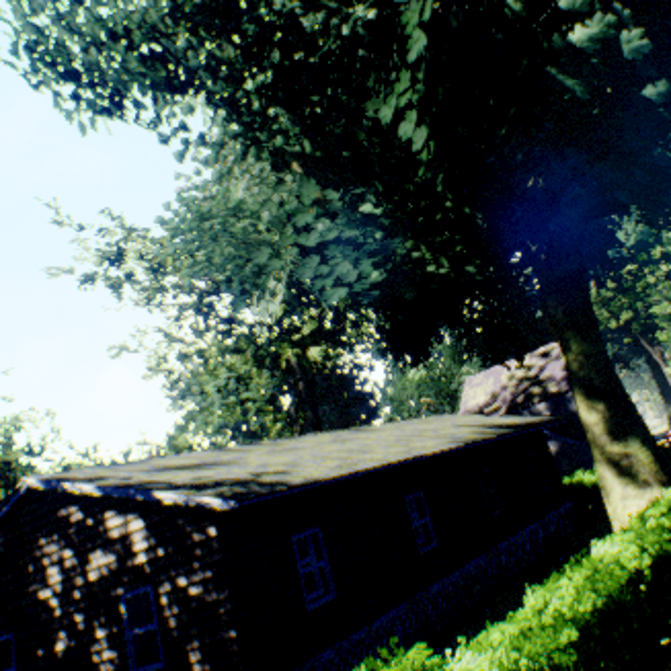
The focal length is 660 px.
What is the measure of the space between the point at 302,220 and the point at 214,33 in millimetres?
5432

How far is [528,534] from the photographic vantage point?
25.7 metres

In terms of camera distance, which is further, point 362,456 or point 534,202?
point 362,456

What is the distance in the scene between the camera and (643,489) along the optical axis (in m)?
17.2

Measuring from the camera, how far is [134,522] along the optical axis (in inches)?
633

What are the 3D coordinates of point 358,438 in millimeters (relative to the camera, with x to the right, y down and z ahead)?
(947, 3467, 24117)

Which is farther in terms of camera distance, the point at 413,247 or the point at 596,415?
the point at 596,415

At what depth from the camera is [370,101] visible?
16.5m

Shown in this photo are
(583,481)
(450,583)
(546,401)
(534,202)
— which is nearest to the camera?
(534,202)

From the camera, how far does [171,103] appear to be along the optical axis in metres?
17.2

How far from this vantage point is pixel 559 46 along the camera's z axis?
9.15 metres

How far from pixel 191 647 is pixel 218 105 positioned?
35.6 ft

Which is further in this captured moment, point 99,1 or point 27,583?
point 27,583

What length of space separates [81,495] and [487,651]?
12374 millimetres

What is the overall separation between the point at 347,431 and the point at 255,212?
1039cm

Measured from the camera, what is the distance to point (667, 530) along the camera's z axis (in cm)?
1135

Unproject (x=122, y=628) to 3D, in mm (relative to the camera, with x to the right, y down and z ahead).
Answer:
(-4383, 6104, 16092)

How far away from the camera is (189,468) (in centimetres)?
1790

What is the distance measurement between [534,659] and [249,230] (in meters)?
14.4

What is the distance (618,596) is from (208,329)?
3578 centimetres

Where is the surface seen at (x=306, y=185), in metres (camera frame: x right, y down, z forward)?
(-0.75, -4.24, 18.24)

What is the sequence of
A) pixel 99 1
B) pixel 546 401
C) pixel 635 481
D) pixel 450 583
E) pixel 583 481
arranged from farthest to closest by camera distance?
pixel 546 401 > pixel 583 481 > pixel 450 583 > pixel 635 481 > pixel 99 1

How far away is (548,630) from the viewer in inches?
298
